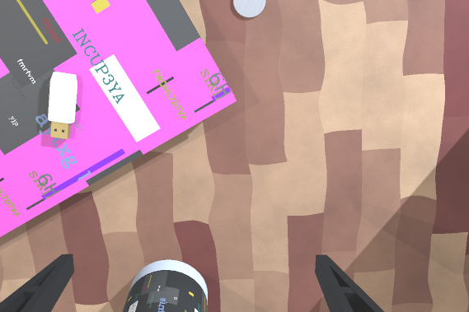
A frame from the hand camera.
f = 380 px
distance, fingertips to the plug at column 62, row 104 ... 18.0 cm
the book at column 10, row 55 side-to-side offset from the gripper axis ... left 13.7 cm
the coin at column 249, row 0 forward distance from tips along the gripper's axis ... 18.3 cm
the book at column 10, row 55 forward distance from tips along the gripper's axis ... 15.5 cm
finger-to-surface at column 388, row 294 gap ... 28.4 cm
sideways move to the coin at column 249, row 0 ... right 3.0 cm
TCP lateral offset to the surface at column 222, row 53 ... right 1.1 cm
